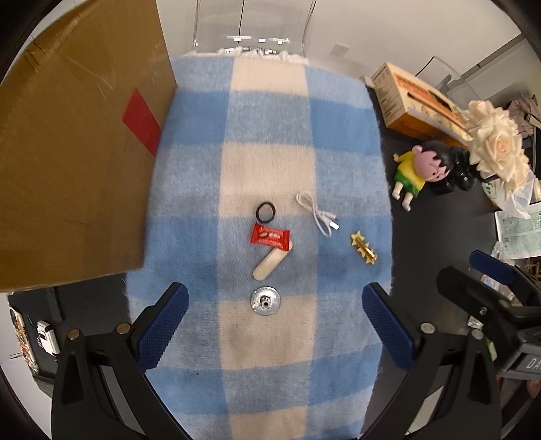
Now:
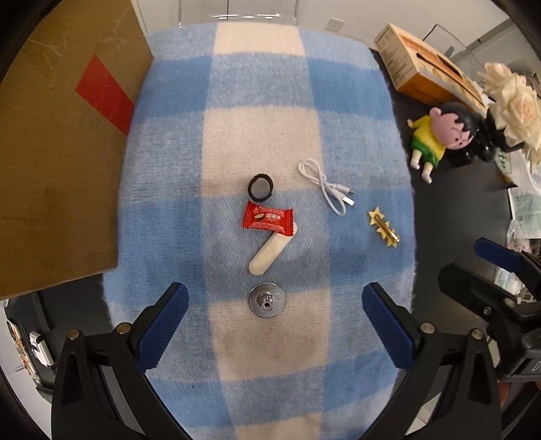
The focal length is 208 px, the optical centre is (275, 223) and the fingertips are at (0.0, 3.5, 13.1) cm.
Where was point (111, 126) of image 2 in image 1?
[144, 149]
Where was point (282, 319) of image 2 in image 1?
[277, 317]
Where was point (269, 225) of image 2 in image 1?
[271, 242]
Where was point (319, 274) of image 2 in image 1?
[308, 283]
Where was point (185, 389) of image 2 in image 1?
[190, 376]
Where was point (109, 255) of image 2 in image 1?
[137, 257]
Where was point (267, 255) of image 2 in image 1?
[268, 265]
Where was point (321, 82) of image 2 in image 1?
[320, 122]
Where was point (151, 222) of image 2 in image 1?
[175, 233]
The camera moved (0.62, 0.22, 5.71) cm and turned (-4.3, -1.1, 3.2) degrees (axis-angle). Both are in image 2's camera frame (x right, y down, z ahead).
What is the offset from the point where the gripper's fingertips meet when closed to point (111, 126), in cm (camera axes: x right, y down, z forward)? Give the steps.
Match in image 1: (144, 149)
Lens distortion: too large to triangulate
Depth by eye ≈ 14.0 cm
Right of the camera ≈ -16.3 cm
Down from the camera ≈ -9.6 cm
Offset = (right, down, depth) − fingertips = (-16.3, -9.6, 14.0) − (0.0, 3.5, 13.1) = (-16.3, -13.1, 0.9) cm
Between the fingers? no
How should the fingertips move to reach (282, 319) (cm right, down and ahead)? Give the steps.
Match in image 1: (277, 317)
Lens distortion: too large to triangulate
Depth by eye ≈ 20.1 cm
Right of the camera ≈ 0.7 cm
Down from the camera ≈ 10.0 cm
Offset = (right, down, depth) − fingertips = (0.7, 10.0, 20.1) − (0.0, 3.5, 13.1) = (0.7, 6.5, 7.0) cm
Between the fingers? no
